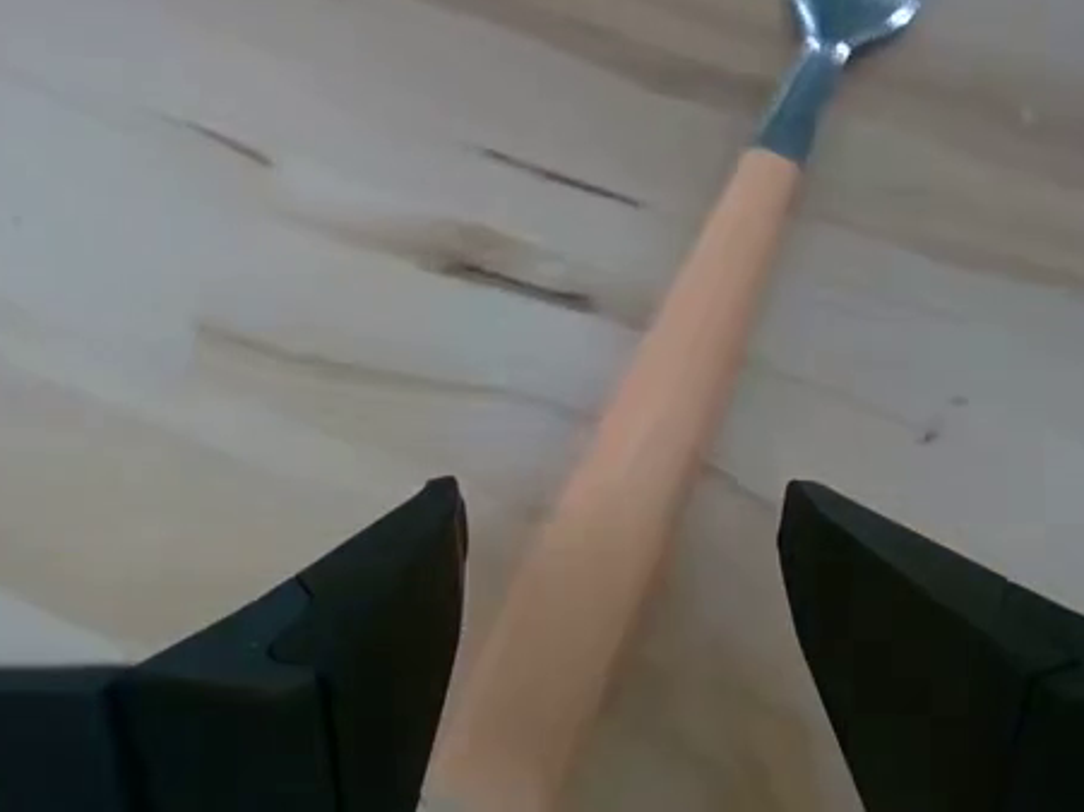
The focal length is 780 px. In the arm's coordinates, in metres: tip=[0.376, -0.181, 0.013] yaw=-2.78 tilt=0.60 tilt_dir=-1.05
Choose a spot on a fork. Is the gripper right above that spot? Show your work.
Fork: pixel (666, 404)
Spot straight below the gripper: (635, 526)
Gap right in the picture ≈ 0.006 m
Gap up in the picture ≈ 0.019 m
Picture right, in the arm's axes = (cos(yaw), sin(yaw)) = (cos(-2.78), sin(-2.78)) = (-0.935, -0.354)
Picture up, in the arm's axes = (-sin(yaw), cos(yaw)) = (0.354, -0.935)
Move = gap right × picture right + gap up × picture up = 0.006 × (-0.935, -0.354) + 0.019 × (0.354, -0.935) = (0.001, -0.020) m
New position = tip + move = (0.376, -0.181) + (0.001, -0.020) = (0.377, -0.201) m
Length of the move = √(0.001² + (-0.020)²) = 0.02002 m
Lined up (within 0.02 m)? 0.02002 ≥ 0.02, so no
